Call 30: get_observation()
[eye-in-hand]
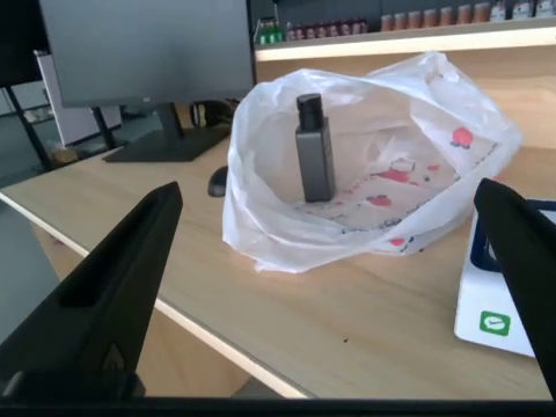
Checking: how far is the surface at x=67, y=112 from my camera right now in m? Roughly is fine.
1.02 meters

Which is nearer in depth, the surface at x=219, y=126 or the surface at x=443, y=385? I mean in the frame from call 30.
the surface at x=443, y=385

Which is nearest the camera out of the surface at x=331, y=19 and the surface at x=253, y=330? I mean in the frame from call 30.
the surface at x=253, y=330

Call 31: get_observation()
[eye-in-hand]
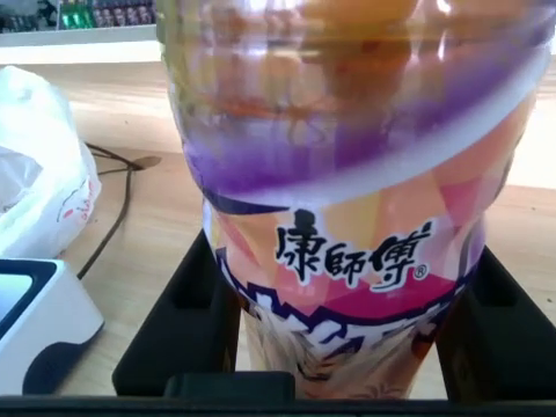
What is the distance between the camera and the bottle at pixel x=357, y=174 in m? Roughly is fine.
0.06 meters

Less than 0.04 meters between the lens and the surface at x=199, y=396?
no

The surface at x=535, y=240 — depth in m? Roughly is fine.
0.32 meters

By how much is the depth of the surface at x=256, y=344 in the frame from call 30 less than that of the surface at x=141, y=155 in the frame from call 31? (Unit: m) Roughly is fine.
0.30 meters

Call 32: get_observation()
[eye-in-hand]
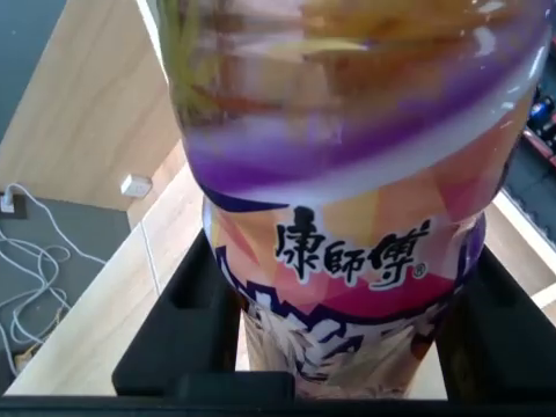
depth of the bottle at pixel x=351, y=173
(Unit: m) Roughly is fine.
0.06 meters

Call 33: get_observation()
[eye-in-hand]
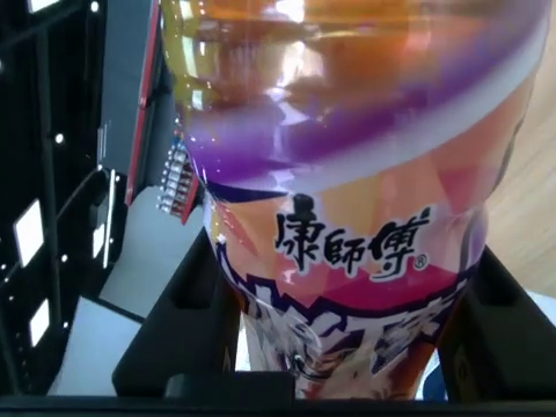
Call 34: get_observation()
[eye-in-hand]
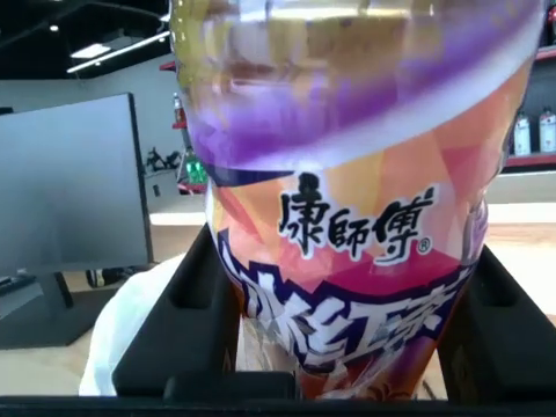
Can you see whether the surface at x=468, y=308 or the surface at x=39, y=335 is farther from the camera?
the surface at x=39, y=335

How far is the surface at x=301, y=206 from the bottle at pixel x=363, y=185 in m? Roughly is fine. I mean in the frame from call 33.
0.01 meters

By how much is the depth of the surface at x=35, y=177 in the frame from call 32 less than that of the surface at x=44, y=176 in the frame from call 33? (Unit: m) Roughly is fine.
2.43 meters

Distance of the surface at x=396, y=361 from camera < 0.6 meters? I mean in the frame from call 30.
yes

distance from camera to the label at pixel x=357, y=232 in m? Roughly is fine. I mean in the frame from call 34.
0.06 meters

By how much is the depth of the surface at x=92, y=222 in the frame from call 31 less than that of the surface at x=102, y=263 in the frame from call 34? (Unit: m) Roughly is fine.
0.21 meters

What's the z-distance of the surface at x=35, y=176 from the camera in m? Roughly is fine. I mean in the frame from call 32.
1.32 meters

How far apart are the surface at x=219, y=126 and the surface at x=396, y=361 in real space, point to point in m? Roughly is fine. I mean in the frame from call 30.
0.73 meters

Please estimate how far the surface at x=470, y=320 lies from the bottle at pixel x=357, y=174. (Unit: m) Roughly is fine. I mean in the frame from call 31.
0.05 meters

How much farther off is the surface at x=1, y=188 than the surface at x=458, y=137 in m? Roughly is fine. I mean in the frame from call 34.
0.67 meters

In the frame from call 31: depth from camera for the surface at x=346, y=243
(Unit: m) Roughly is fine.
0.06 meters

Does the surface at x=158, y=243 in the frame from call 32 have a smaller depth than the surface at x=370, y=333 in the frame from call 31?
no

